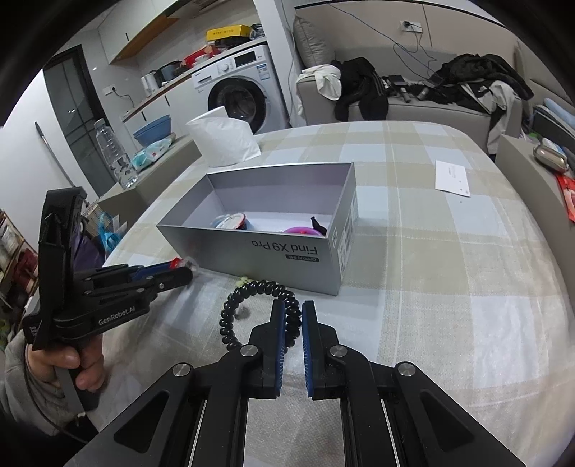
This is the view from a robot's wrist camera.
Camera-to-pixel (228, 218) range?
=> around 25.0 centimetres
Find the depth of pixel (293, 95).
=> around 115.8 centimetres
What depth does the camera see pixel (156, 117) at?
=> around 145.5 centimetres
distance from camera to pixel (419, 165)?
=> around 26.9 centimetres
What's the distance to pixel (440, 221) from the camera position?
=> around 19.2 centimetres
